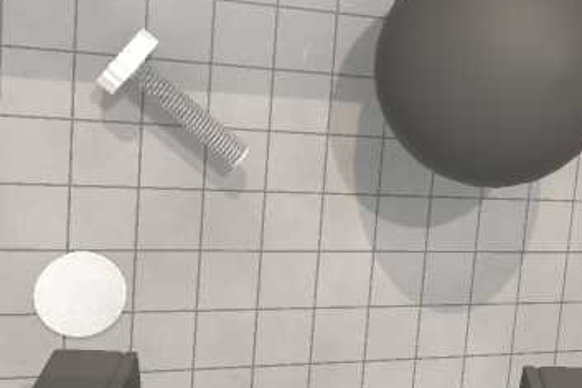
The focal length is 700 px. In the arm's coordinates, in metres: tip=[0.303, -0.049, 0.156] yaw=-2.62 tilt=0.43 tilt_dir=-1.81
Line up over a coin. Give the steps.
Coin: at (79, 293)
Going straight down, the gripper lands at: (245, 255)
Error right in the image ≈ -0.048 m
Error up in the image ≈ -0.009 m
Image right, in the arm's axes = (cos(yaw), sin(yaw)) = (cos(-2.62), sin(-2.62)) = (-0.867, -0.498)
Image up, in the arm's axes = (-sin(yaw), cos(yaw)) = (0.498, -0.867)
Move = error right × image right + error up × image up = -0.048 × (-0.867, -0.498) + (-0.009) × (0.498, -0.867) = (0.037, 0.032) m
Target = tip + move = (0.303, -0.049) + (0.037, 0.032) = (0.340, -0.017) m
Length of the move = √(0.037² + 0.032²) = 0.049 m
Lined up already (within 0.02 m)? 0.049 ≥ 0.02, so no
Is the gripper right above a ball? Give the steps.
Ball: at (497, 66)
Going straight down, the gripper lands at: (245, 255)
Error right in the image ≈ 0.047 m
Error up in the image ≈ 0.060 m
Image right, in the arm's axes = (cos(yaw), sin(yaw)) = (cos(-2.62), sin(-2.62)) = (-0.867, -0.498)
Image up, in the arm's axes = (-sin(yaw), cos(yaw)) = (0.498, -0.867)
Move = error right × image right + error up × image up = 0.047 × (-0.867, -0.498) + 0.060 × (0.498, -0.867) = (-0.011, -0.075) m
Target = tip + move = (0.303, -0.049) + (-0.011, -0.075) = (0.292, -0.124) m
Length of the move = √((-0.011)² + (-0.075)²) = 0.076 m
Lined up (within 0.02 m)? 0.076 ≥ 0.02, so no
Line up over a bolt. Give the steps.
Bolt: at (170, 98)
Going straight down, the gripper lands at: (245, 255)
Error right in the image ≈ -0.023 m
Error up in the image ≈ 0.048 m
Image right, in the arm's axes = (cos(yaw), sin(yaw)) = (cos(-2.62), sin(-2.62)) = (-0.867, -0.498)
Image up, in the arm's axes = (-sin(yaw), cos(yaw)) = (0.498, -0.867)
Move = error right × image right + error up × image up = -0.023 × (-0.867, -0.498) + 0.048 × (0.498, -0.867) = (0.044, -0.030) m
Target = tip + move = (0.303, -0.049) + (0.044, -0.030) = (0.347, -0.079) m
Length of the move = √(0.044² + (-0.030)²) = 0.053 m
Lined up already (within 0.02 m)? 0.053 ≥ 0.02, so no
